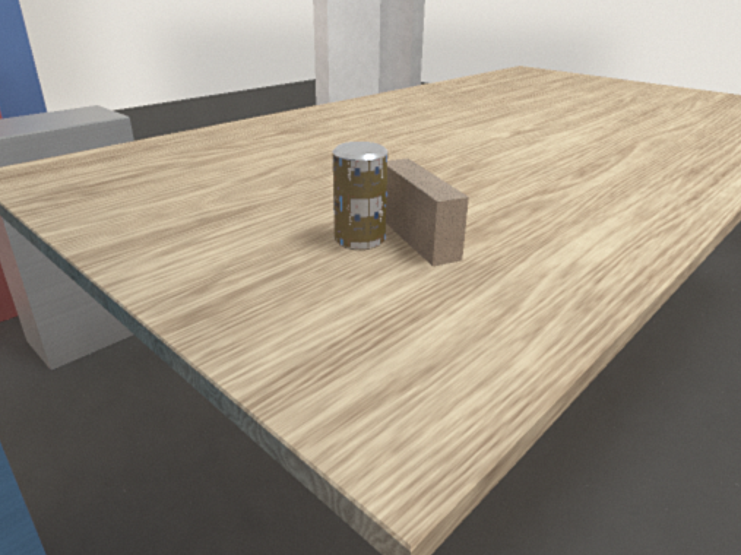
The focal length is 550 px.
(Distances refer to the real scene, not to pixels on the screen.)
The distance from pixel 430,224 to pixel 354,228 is 9.5 cm.
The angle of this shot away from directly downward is 60°.
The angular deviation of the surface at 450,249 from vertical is 0°.
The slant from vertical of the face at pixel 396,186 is 0°.
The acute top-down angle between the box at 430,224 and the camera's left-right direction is 67°.
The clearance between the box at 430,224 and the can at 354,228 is 2.0 cm.
